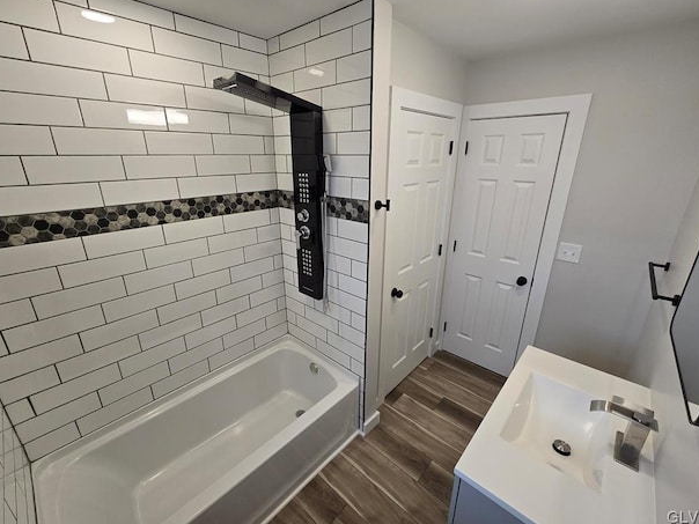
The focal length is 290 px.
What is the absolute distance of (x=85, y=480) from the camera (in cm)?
128

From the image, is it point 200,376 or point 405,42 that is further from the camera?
point 200,376

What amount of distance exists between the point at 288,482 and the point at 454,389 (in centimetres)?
131

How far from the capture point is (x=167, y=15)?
123cm

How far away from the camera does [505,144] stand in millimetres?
1891

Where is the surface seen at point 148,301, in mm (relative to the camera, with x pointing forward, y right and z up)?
(1403, -971, -188)

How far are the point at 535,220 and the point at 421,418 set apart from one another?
4.85 feet

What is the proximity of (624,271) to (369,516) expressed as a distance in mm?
1853

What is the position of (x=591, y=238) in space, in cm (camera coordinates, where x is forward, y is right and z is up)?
(173, 139, 14)

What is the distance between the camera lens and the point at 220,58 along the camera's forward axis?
1.42 metres

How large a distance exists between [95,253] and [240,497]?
119 centimetres

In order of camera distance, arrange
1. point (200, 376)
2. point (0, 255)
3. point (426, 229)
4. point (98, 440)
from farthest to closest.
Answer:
1. point (426, 229)
2. point (200, 376)
3. point (98, 440)
4. point (0, 255)

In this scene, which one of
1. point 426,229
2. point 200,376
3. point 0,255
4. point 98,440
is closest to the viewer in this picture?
point 0,255

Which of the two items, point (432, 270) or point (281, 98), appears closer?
point (281, 98)

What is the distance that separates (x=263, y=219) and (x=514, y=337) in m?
1.94

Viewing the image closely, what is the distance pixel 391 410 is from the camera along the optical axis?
2.05 m

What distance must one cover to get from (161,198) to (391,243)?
1215 millimetres

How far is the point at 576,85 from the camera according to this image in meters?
1.60

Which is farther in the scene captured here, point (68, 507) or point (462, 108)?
point (462, 108)

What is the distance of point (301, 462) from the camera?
5.00 feet

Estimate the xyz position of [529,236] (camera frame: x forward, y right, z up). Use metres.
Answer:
(1.94, 1.16, 0.17)

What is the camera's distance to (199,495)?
1175 mm

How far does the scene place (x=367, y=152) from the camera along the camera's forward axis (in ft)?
4.42
